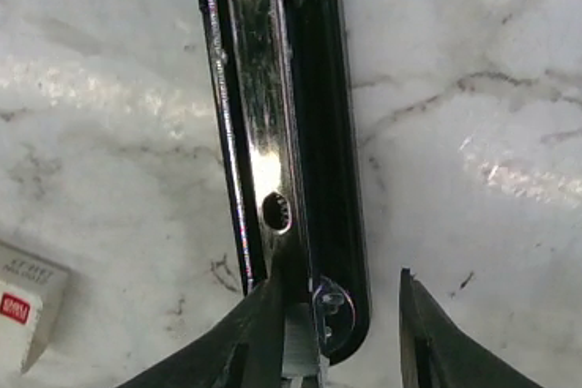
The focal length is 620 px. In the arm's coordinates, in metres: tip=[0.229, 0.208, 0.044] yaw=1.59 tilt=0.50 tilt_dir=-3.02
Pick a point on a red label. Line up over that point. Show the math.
Red label: pixel (13, 308)
Going straight down, the gripper lands at: (346, 269)
Error right in the picture ≈ -0.095 m
Error up in the picture ≈ -0.014 m
Picture right, in the arm's axes = (cos(yaw), sin(yaw)) = (cos(1.59), sin(1.59)) = (-0.019, 1.000)
Picture up, in the arm's axes = (-sin(yaw), cos(yaw)) = (-1.000, -0.019)
Move = error right × picture right + error up × picture up = -0.095 × (-0.019, 1.000) + (-0.014) × (-1.000, -0.019) = (0.016, -0.095) m
Goal = tip + move = (0.229, 0.208) + (0.016, -0.095) = (0.245, 0.113) m
Length of the move = √(0.016² + (-0.095)²) = 0.096 m
Lined up before the move (within 0.02 m)? 0.096 ≥ 0.02, so no
